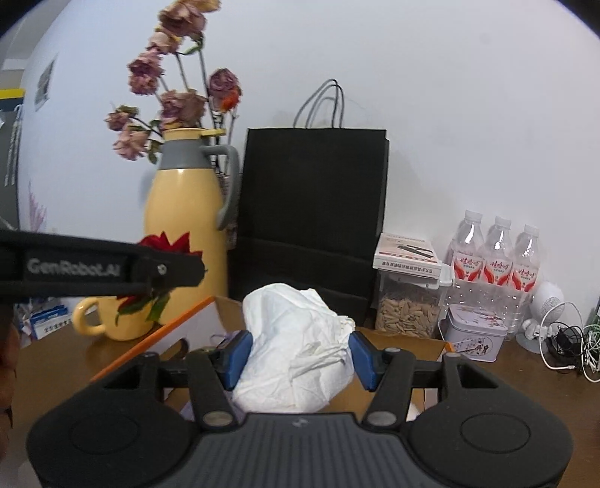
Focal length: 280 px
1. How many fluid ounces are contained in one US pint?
16 US fluid ounces
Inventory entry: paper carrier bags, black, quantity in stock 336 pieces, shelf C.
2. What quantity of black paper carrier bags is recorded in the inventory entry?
336 pieces
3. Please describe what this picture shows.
A gripper with blue pads holds a crumpled white item over an open box on a brown table, with a yellow jug of flowers, a black paper bag and bottles behind it.
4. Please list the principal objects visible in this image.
Gripper, crumpled white item, open box, yellow jug, flowers, yellow mug, black paper bag, bottles, containers, white cables
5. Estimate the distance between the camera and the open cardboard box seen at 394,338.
about 33 centimeters
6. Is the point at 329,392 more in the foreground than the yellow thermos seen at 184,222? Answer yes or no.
yes
